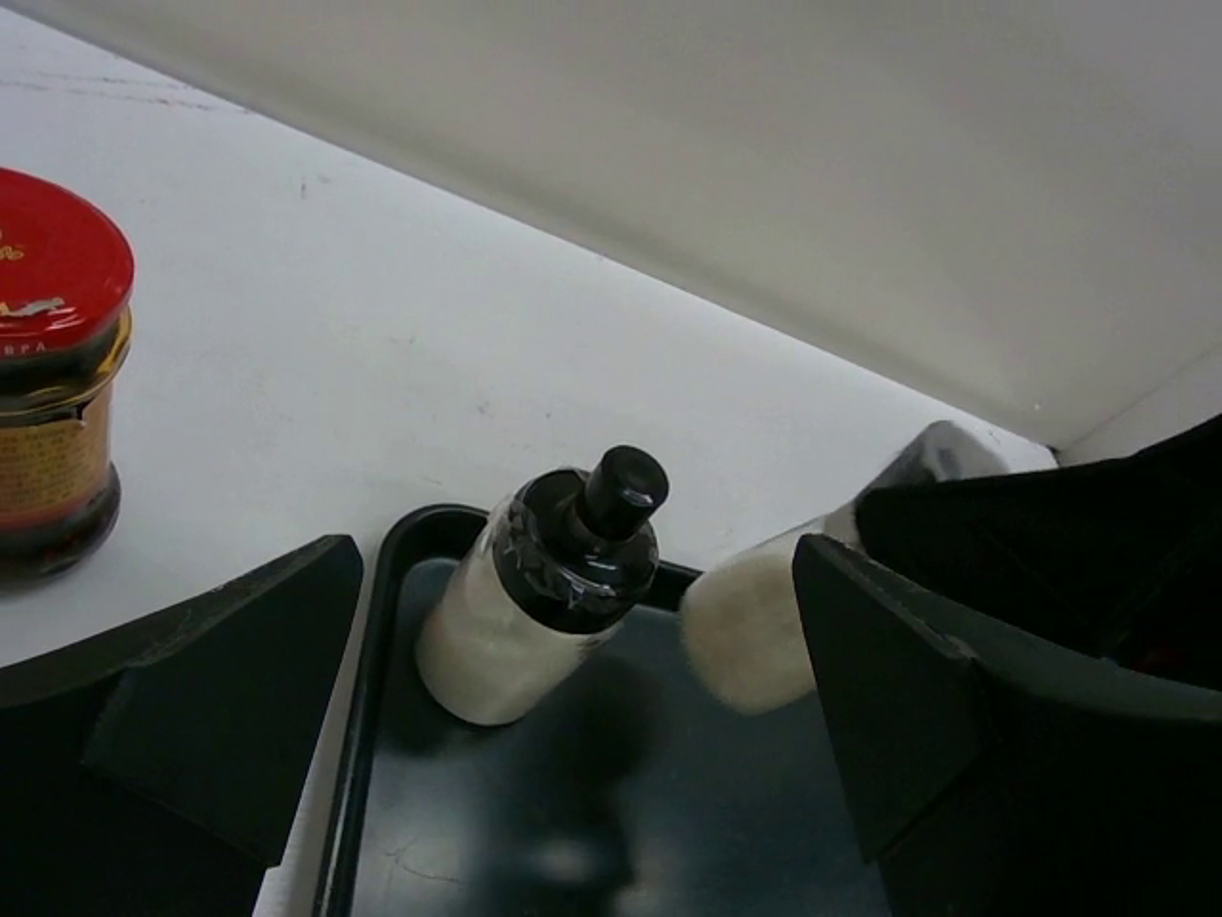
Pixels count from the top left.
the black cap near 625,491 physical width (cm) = 3.2
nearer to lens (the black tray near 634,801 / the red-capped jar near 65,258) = red-capped jar
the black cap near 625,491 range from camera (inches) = 9.3
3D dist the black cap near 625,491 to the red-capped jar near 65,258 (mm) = 168
